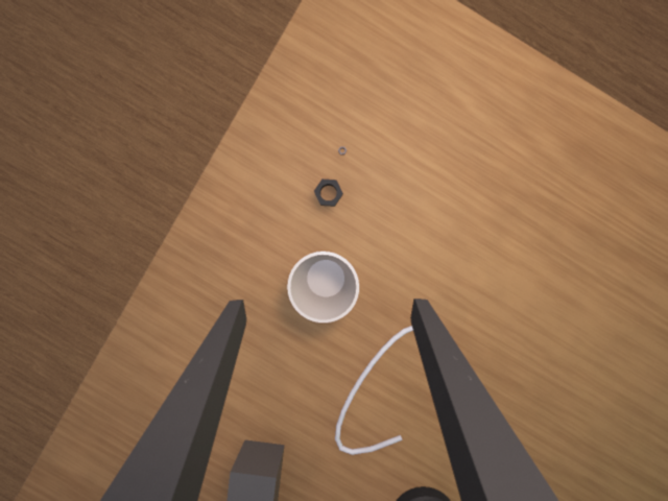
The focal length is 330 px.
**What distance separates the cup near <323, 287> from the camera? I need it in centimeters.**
Depth: 43.3 centimeters.

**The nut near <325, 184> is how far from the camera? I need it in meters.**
Maybe 0.413 meters.

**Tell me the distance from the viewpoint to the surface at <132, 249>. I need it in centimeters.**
I'd say 118.7 centimeters.

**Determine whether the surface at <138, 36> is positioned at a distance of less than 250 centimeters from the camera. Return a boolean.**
True

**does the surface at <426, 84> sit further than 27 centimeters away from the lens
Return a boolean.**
True

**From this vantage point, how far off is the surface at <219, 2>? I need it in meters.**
Depth: 1.139 meters.

